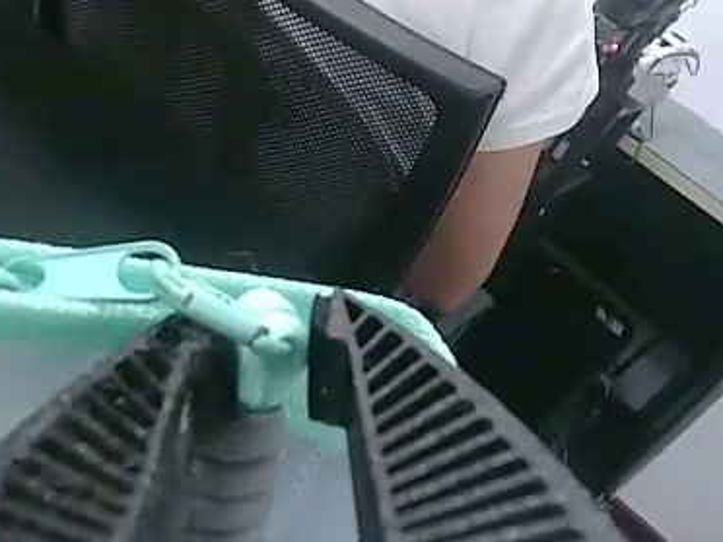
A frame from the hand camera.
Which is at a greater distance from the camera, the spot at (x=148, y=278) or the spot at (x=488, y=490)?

spot at (x=148, y=278)

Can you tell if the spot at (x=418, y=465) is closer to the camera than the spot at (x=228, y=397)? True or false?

True.

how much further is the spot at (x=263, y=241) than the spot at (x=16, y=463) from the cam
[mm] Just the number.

477

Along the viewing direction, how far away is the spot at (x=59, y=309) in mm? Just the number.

141

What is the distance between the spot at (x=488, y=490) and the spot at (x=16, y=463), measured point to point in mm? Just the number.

48

